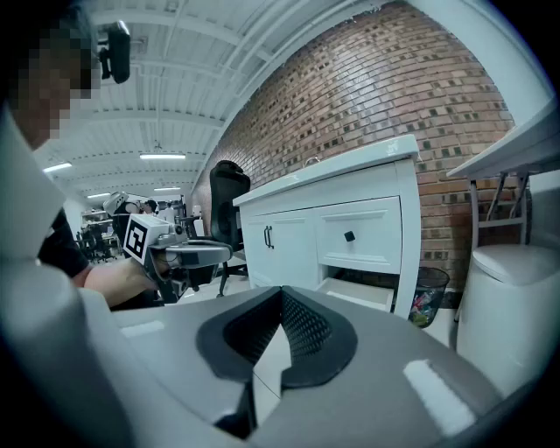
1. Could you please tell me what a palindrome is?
A palindrome is a word or phrase that reads the same forwards and backwards, such as "level".
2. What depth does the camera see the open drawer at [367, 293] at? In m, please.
0.381 metres
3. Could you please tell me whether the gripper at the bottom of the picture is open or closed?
It looks closed.
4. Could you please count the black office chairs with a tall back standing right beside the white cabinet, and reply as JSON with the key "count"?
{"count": 1}
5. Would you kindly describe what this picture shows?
A wide-angle wrist or hand-held gripper view shows a white cabinet with drawers against a brick wall, with a person holding a device on the left and an office chair behind.
